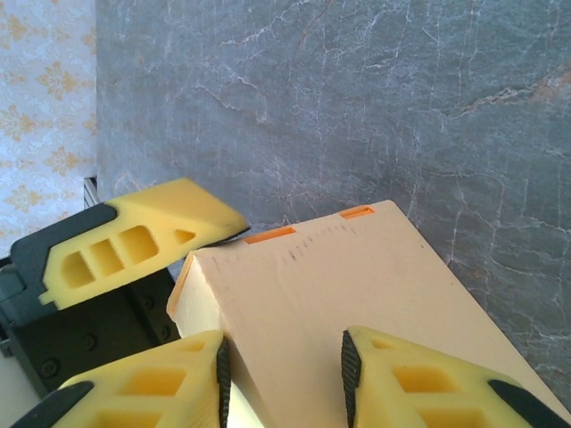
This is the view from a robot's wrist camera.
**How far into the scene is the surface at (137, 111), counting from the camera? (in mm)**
397

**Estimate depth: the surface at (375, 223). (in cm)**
14.2

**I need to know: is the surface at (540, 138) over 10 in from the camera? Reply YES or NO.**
NO.

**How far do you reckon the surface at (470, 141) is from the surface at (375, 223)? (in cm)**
4.8

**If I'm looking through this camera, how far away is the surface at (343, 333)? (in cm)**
9.3

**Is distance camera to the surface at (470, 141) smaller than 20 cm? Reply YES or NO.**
YES.

